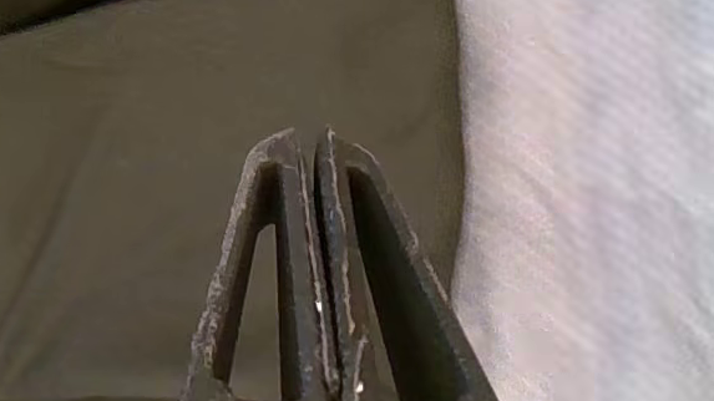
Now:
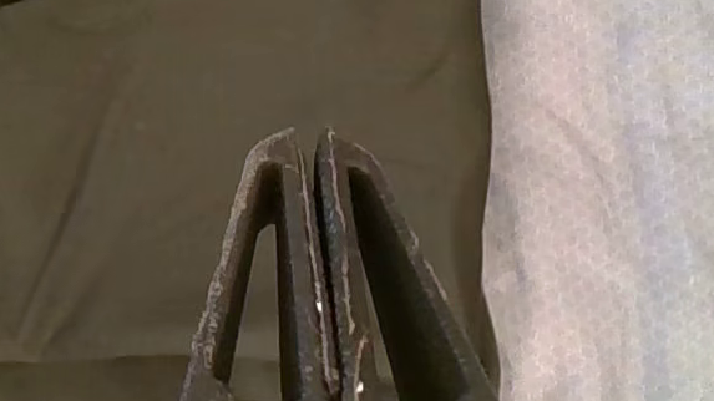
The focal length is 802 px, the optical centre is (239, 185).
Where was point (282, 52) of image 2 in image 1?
[266, 100]
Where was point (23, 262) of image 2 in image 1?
out of view
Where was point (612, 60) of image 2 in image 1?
[582, 124]
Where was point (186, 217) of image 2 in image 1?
[162, 258]
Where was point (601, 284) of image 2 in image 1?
[563, 341]
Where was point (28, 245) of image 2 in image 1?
out of view
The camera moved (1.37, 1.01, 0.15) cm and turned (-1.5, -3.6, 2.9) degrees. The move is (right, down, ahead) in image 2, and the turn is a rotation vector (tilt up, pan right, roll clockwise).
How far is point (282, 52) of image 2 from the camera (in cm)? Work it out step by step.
Match in image 1: (266, 100)
Lens distortion: small
Corrected for the turn = (266, 100) rotated by (1.5, 3.6, -2.9) degrees = (312, 76)
Disparity in x = 312 − 282 = 30 px
Pixels from centre = 312 − 239 = 73 px
Depth = (focal length × move right − pixels from centre × move ahead) / disparity = (802 × 1.37 − 73 × 0.15) / 30 = (1098.74 − 10.95) / 30 = 1087.79 / 30 = 36.3 cm
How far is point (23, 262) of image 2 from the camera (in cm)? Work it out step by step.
Match in image 1: out of view, so can't triangulate
Depth ≈ 37.9 cm
